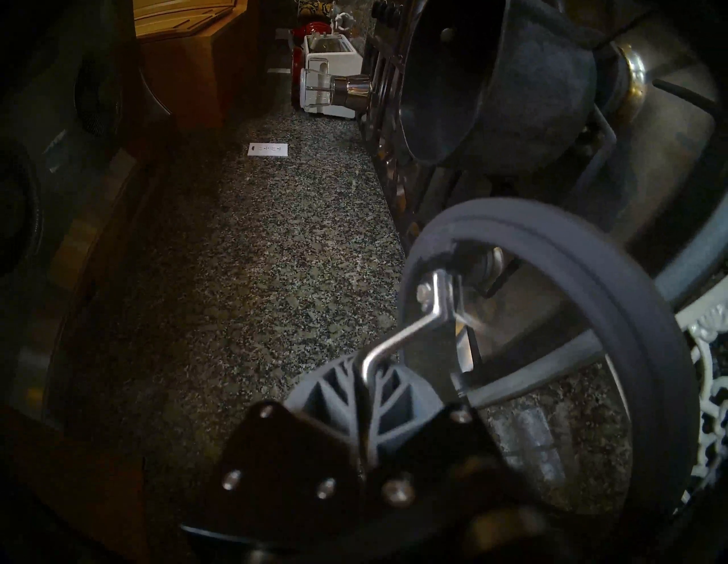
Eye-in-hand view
depth from camera for the point at 453,204
(Unit: millimeters) Answer in a sentence.
In camera coordinates, the point at 453,204 has a depth of 366 millimeters.
depth from camera for the point at 242,222
(Unit: millimeters) Answer in a sentence.
In camera coordinates, the point at 242,222 has a depth of 582 millimeters.
depth from camera for the point at 570,89
(Unit: millimeters) Answer in a sentence.
In camera coordinates, the point at 570,89 has a depth of 140 millimeters.
depth from camera for the point at 395,263
(Unit: millimeters) Answer in a sentence.
In camera coordinates, the point at 395,263 has a depth of 588 millimeters.
depth from camera for the point at 352,337
(Unit: millimeters) Answer in a sentence.
In camera coordinates, the point at 352,337 has a depth of 469 millimeters.
depth from camera for the point at 177,501
(Unit: millimeters) Answer in a sentence.
In camera coordinates, the point at 177,501 has a depth of 286 millimeters.
Range to the point at 112,280 (millimeters)? Answer in a sentence.
Looking through the camera, the point at 112,280 is about 443 millimeters away.
